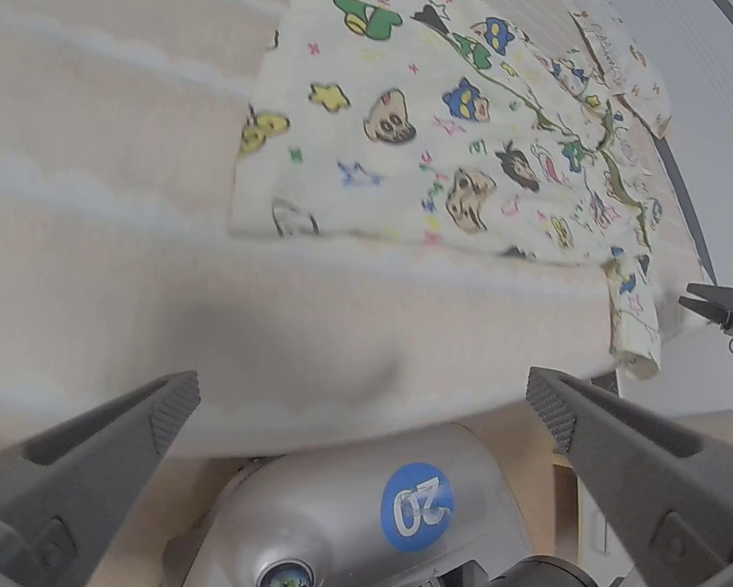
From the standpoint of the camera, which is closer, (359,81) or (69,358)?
(69,358)

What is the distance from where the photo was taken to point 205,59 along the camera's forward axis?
13.9 cm

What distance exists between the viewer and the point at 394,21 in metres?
0.183

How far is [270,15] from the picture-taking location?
0.164 meters

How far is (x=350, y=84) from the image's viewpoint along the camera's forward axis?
0.586ft

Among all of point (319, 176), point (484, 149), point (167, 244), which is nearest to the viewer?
point (167, 244)

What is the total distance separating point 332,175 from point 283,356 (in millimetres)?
87

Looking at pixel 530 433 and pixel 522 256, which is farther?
pixel 530 433

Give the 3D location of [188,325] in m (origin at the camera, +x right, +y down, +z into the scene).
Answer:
(-0.066, 0.014, 0.123)

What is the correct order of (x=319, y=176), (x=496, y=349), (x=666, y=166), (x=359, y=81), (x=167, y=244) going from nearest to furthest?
(x=167, y=244) < (x=319, y=176) < (x=359, y=81) < (x=496, y=349) < (x=666, y=166)

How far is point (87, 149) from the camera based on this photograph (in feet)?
0.349

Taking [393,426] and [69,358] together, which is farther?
[393,426]

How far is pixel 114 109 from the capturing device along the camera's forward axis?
0.113 metres

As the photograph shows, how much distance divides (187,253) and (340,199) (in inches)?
2.95

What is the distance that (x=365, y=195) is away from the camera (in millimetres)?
171

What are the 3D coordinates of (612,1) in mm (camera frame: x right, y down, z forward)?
(937, -1000, 820)

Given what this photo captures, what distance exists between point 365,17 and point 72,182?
7.39 inches

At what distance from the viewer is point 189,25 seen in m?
0.135

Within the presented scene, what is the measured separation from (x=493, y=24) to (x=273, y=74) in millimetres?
287

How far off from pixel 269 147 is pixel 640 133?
94.7 cm

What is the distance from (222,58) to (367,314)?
0.491 ft

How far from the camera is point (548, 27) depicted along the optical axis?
1.619ft

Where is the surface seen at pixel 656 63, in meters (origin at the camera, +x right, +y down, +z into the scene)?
(0.963, -0.672, 0.760)
